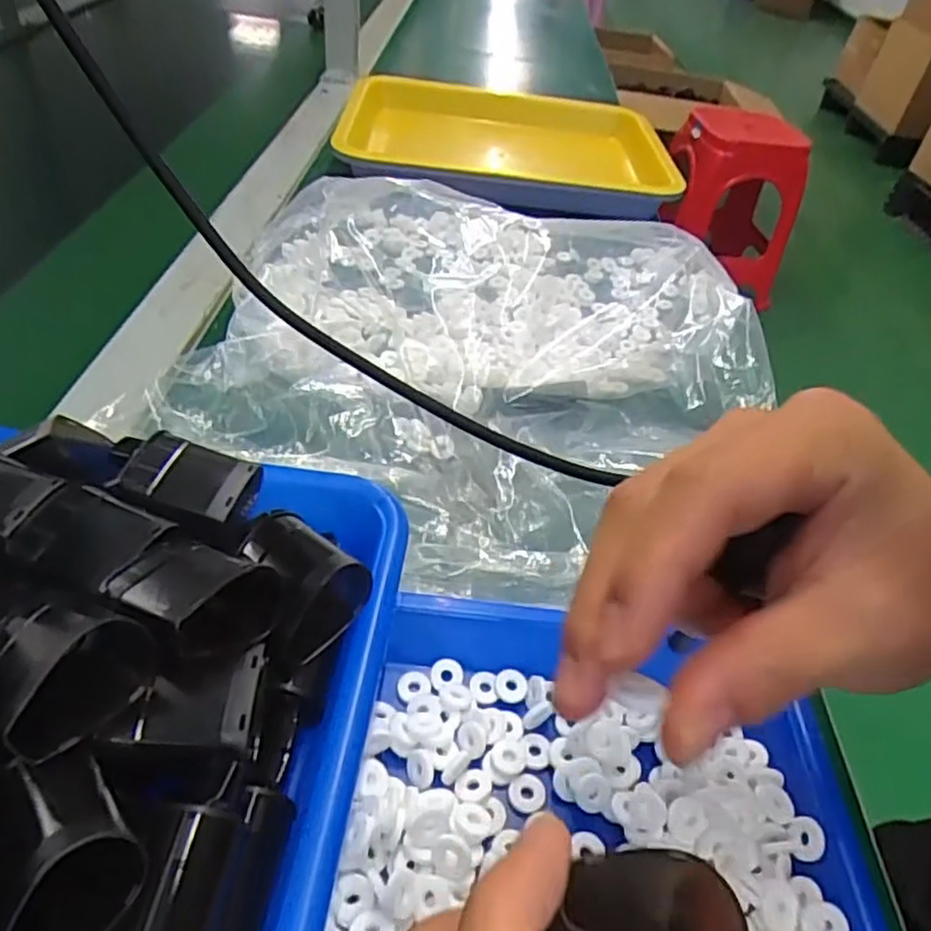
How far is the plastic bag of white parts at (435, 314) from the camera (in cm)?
44.1
